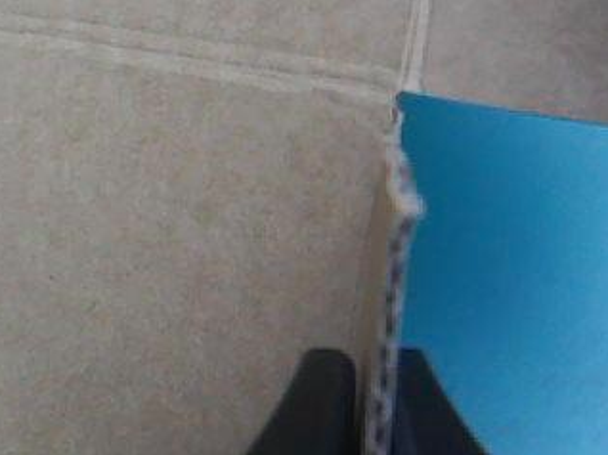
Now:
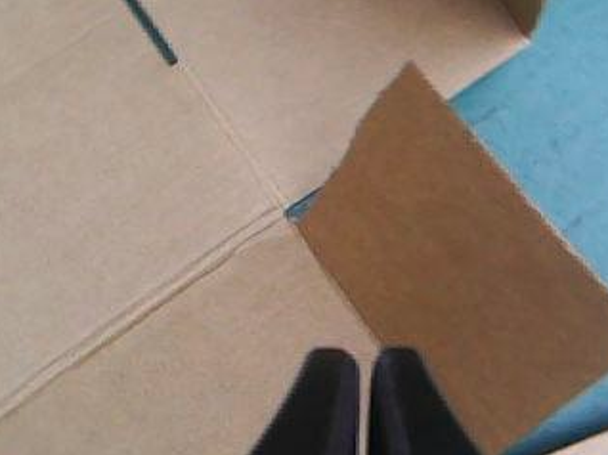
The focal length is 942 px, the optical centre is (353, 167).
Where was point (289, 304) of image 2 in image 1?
[15, 221]
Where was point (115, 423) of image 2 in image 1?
out of view
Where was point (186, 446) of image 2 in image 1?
out of view
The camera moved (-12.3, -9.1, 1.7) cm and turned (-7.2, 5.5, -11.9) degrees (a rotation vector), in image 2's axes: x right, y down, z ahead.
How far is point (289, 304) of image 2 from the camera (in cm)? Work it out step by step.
Match in image 1: (15, 221)
Lens distortion: small
Without the rotation = (15, 221) rotated by (7.2, -5.5, 11.9) degrees = (-84, 19)
Disparity in x = -84 − 289 = -373 px
Pixels from centre = -84 − 353 = -437 px
Depth = (focal length × move right − pixels from centre × move ahead) ÷ disparity = (942 × (-12.3) − (-437) × 1.7) ÷ (-373) = (-11586.6 − (-742.9)) ÷ (-373) = -10843.7 ÷ (-373) = 29.1 cm
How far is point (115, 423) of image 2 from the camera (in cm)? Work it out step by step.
Match in image 1: out of view, so can't triangulate
Depth by eye ≈ 28.1 cm
